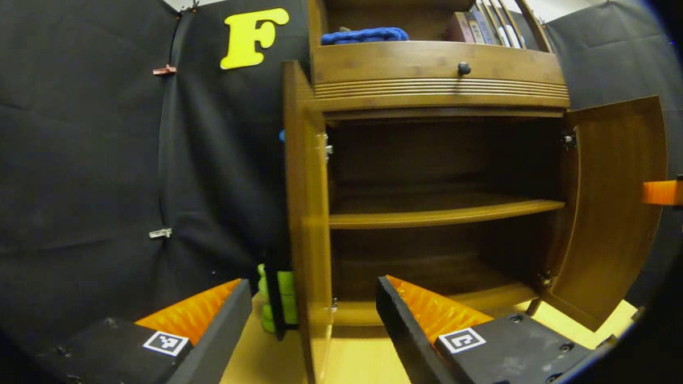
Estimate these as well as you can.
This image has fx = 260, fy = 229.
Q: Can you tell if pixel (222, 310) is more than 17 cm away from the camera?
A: no
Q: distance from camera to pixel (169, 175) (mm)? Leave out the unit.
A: 831
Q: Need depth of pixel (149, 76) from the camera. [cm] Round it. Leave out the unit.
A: 67
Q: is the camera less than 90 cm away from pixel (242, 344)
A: yes
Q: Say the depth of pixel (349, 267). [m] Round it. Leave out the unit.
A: 0.84
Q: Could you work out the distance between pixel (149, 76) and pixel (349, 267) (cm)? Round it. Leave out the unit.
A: 108
